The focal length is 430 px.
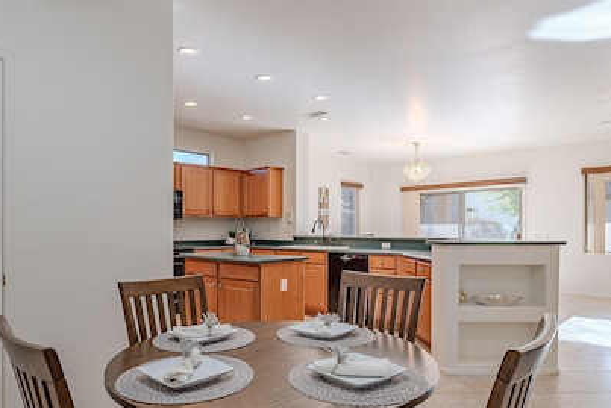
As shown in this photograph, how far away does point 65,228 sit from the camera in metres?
2.25

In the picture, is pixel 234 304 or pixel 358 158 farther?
pixel 358 158

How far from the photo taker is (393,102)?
16.7 feet

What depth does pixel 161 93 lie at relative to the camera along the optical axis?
107 inches

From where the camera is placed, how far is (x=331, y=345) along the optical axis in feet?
5.29

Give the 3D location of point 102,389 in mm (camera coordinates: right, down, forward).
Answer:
(-1164, 1059, 2354)

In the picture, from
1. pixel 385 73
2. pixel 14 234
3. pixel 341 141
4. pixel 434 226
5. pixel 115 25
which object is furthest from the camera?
pixel 434 226

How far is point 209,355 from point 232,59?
294 cm

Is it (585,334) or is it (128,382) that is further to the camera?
(585,334)

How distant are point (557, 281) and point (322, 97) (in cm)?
292

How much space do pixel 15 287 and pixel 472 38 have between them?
136 inches

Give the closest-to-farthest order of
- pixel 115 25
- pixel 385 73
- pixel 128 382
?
pixel 128 382 → pixel 115 25 → pixel 385 73

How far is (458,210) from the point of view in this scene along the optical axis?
878cm

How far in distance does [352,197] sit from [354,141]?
2.17 metres

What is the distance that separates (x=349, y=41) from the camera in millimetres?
3475

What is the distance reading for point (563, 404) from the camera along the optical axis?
2908mm

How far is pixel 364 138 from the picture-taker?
23.5ft

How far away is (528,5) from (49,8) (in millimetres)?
2876

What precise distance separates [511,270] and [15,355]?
144 inches

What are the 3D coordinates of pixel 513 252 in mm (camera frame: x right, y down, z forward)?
(1664, 400, 3566)

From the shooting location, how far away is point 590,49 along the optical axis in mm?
3659

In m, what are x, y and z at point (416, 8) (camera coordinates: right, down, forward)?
(0.72, -1.28, 2.96)

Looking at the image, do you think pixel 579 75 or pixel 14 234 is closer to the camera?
pixel 14 234
